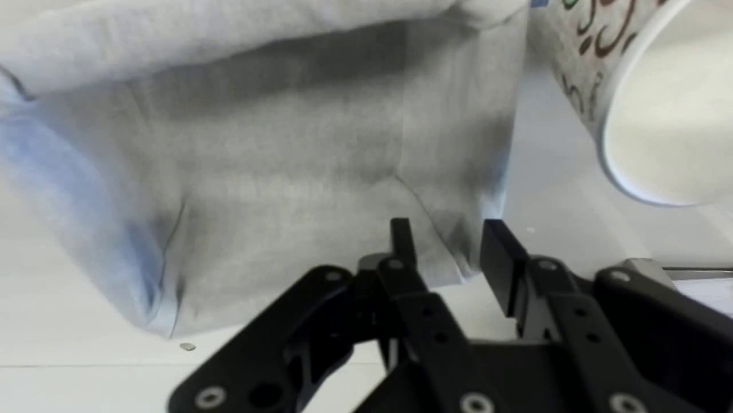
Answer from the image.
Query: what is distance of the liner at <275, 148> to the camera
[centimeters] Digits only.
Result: 23.5
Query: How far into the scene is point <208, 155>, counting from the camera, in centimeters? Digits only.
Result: 23.4
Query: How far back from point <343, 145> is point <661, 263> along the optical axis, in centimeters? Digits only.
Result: 10.8
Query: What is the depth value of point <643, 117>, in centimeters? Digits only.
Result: 18.0
